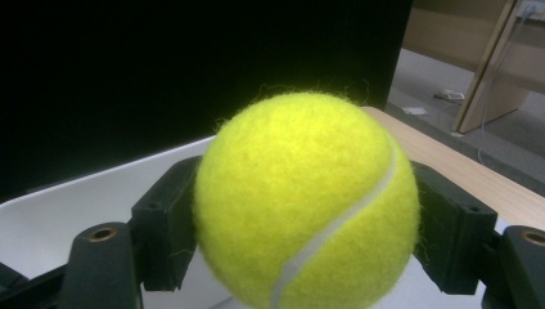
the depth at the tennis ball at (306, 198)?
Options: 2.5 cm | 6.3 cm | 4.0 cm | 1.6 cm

6.3 cm

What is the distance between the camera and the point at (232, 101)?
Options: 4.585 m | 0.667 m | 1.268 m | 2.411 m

1.268 m

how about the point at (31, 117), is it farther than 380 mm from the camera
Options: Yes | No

Yes

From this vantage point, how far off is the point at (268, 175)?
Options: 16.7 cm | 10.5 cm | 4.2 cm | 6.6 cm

6.6 cm

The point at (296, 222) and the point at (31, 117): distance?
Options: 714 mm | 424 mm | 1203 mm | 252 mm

1203 mm

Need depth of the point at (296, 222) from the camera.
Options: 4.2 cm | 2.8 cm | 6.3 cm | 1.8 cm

6.3 cm

